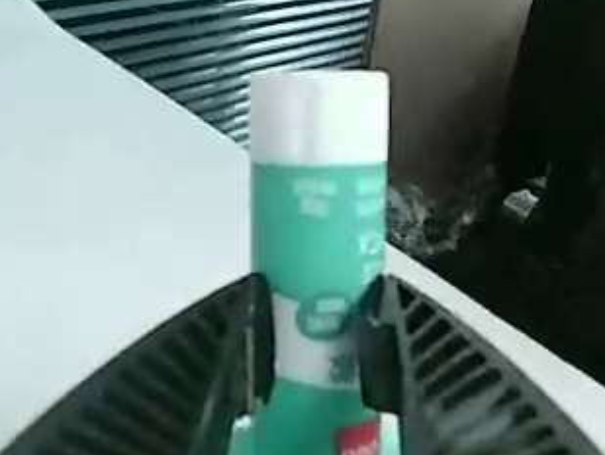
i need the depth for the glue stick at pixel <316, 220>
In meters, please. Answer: It's about 0.123 meters away.
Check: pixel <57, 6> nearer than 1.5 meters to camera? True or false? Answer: True.
